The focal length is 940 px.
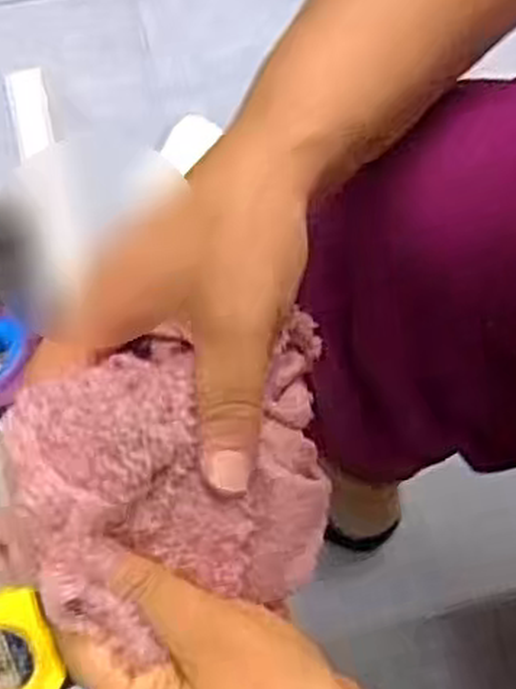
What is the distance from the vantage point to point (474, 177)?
0.463m

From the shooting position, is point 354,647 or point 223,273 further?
point 354,647

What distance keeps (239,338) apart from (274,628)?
9.9 cm

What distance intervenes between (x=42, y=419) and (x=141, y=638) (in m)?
0.079

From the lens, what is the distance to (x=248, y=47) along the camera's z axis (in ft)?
3.480

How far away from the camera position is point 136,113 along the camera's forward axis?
104.5cm

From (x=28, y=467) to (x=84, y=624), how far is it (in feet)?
0.188

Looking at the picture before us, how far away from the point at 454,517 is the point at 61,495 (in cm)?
63.5

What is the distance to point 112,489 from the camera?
295 mm

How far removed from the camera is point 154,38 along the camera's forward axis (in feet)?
3.465

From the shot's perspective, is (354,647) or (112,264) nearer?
(112,264)

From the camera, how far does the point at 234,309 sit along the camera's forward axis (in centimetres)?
31.7

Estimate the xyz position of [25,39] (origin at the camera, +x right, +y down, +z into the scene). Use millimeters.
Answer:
(-251, -324, 1042)

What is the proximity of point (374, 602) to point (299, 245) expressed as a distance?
0.579 m

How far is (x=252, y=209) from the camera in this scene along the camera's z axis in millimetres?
325

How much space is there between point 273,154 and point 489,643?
0.622 m

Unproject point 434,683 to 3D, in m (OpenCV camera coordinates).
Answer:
(0.155, 0.300, 0.813)

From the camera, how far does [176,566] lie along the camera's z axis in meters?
0.324

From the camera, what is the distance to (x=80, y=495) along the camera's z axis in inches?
11.50

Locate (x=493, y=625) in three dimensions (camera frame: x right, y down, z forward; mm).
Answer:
(209, 251, 826)
